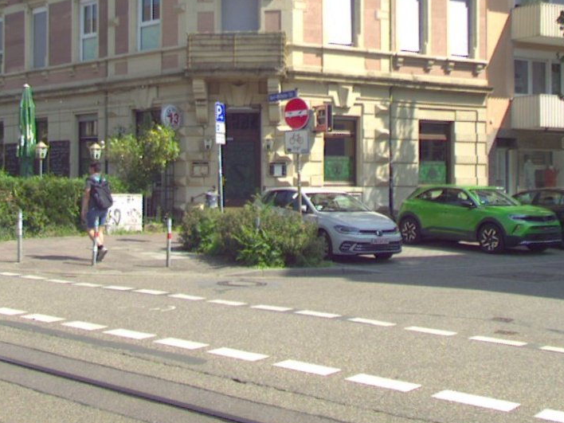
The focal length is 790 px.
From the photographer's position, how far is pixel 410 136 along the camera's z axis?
2418 cm

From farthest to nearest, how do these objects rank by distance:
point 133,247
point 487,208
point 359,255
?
point 487,208, point 133,247, point 359,255

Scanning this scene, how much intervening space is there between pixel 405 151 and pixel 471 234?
574cm

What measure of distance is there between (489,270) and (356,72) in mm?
9086

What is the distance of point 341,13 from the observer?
22.8 meters

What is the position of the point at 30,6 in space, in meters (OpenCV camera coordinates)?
(-8.65, -6.84, 26.40)

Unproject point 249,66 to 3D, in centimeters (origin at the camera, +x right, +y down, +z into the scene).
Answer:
(-86, -371, 2078)

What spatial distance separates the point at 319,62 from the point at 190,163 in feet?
14.9

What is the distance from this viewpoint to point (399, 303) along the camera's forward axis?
10.5 meters

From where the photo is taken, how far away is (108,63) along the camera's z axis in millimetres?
23818

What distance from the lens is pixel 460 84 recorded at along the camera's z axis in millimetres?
24891

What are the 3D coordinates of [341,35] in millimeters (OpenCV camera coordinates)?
(1682, -4901, 22811)

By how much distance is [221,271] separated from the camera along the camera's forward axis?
1391 centimetres

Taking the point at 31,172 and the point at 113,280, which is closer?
the point at 113,280

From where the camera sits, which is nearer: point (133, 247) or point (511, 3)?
point (133, 247)

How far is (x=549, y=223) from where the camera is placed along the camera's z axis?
60.3 ft

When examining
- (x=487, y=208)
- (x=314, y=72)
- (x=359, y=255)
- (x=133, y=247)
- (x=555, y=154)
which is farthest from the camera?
(x=555, y=154)

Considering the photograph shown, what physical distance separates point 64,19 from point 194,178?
7774mm

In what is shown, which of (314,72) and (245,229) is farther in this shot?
(314,72)

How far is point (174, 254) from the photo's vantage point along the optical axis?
1618 cm

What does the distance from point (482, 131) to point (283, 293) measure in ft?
53.1

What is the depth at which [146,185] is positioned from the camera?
69.8 feet

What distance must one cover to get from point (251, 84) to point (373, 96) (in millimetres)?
3777
